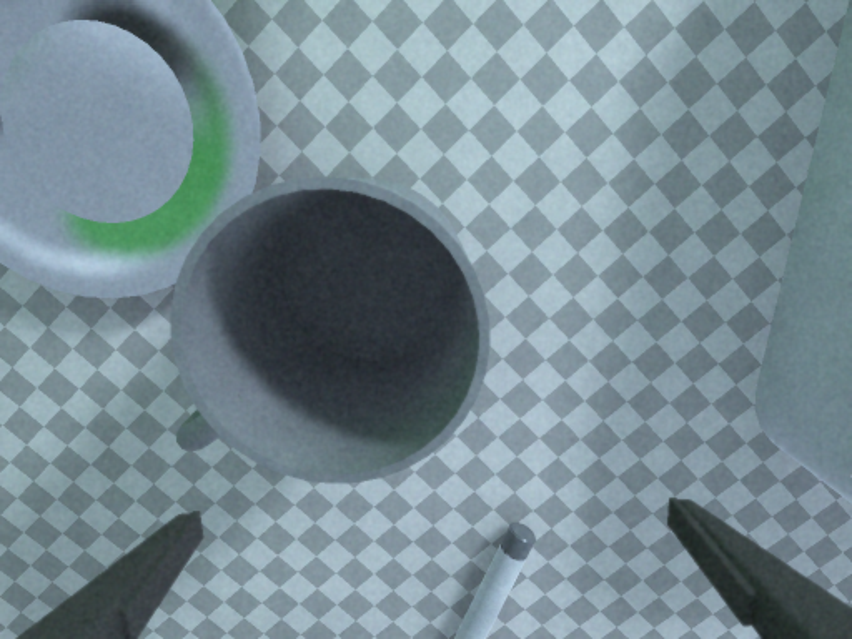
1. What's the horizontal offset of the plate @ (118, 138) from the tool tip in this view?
For the plate @ (118, 138): 0.136 m left.
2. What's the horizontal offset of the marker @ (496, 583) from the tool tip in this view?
For the marker @ (496, 583): 0.036 m right.
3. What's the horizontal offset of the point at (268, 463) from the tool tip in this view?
For the point at (268, 463): 0.048 m left.
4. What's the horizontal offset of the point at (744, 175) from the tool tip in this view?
For the point at (744, 175): 0.142 m right.
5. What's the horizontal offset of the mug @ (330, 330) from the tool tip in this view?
For the mug @ (330, 330): 0.047 m left.
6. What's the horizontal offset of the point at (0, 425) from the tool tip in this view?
For the point at (0, 425): 0.221 m left.
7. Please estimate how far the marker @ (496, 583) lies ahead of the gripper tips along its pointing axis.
0.142 m.
